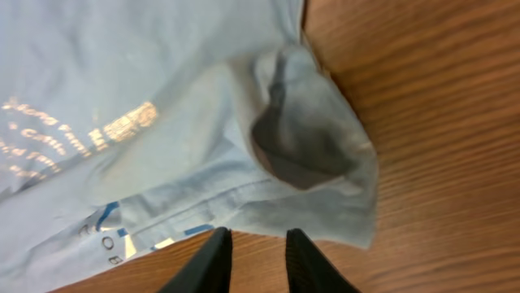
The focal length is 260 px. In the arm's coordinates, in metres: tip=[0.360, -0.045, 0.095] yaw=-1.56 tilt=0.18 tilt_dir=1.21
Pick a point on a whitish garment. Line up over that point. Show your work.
Whitish garment: at (181, 130)
Spot straight below the gripper: (280, 152)
Gap right in the image ≈ -0.065 m
Gap up in the image ≈ 0.014 m
Image right, in the arm's axes = (cos(yaw), sin(yaw)) = (cos(-1.56), sin(-1.56)) = (0.011, -1.000)
Image up, in the arm's axes = (-sin(yaw), cos(yaw)) = (1.000, 0.011)
Move = gap right · image right + gap up · image up = -0.065 · (0.011, -1.000) + 0.014 · (1.000, 0.011) = (0.013, 0.065) m
New position = tip + move = (0.360, -0.045) + (0.013, 0.065) = (0.373, 0.020) m
Length of the move = √(0.013² + 0.065²) = 0.066 m
Lined up to begin with (within 0.02 m)? 0.066 ≥ 0.02, so no
